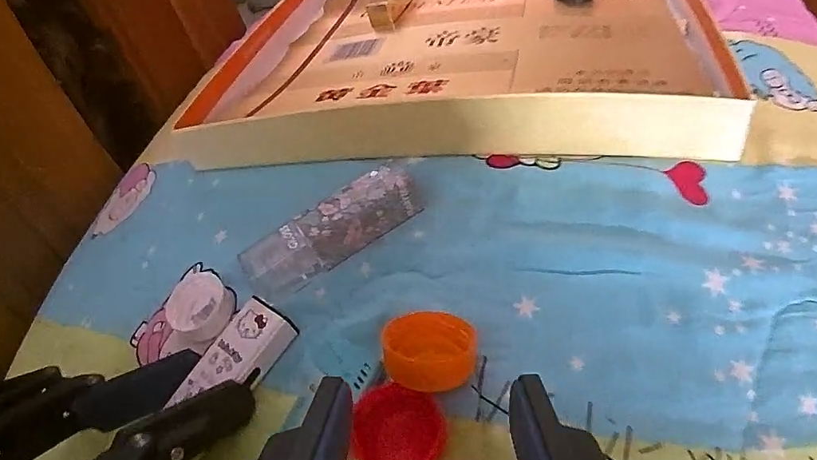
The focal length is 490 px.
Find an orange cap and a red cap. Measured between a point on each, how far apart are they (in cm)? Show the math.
Orange cap: at (428, 349), depth ≈ 15.5 cm
Red cap: at (399, 430), depth ≈ 14.7 cm
Offset across the image ≈ 2.7 cm
Depth offset = 15.5 - 14.7 = 0.8 cm
Straight-line distance = sqrt(offset across the image^2 + depth offset^2) = sqrt(2.7^2 + 0.8^2) = 2.8 cm
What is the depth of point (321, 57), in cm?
31.5
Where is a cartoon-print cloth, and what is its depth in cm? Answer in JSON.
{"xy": [679, 281], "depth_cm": 16.1}
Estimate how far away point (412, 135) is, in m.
0.221
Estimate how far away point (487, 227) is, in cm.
19.5
